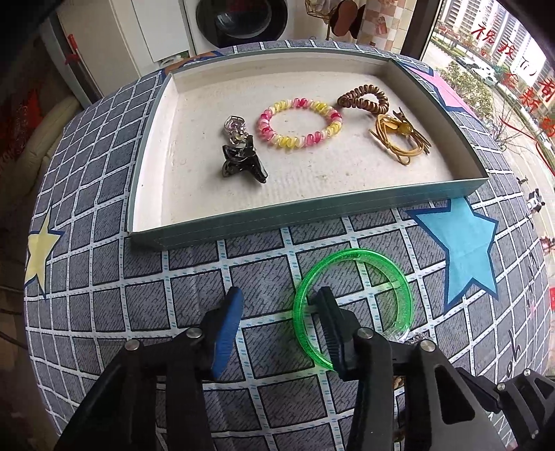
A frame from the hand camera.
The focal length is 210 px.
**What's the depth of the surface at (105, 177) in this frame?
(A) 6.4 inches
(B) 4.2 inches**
A

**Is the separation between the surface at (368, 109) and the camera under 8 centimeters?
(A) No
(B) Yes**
A

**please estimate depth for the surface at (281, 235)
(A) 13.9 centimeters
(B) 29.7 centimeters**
A

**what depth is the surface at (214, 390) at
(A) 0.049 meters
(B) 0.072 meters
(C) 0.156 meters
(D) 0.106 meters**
D

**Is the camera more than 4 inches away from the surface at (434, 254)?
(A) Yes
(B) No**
A

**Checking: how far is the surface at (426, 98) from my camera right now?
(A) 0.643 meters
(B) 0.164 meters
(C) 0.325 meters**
B

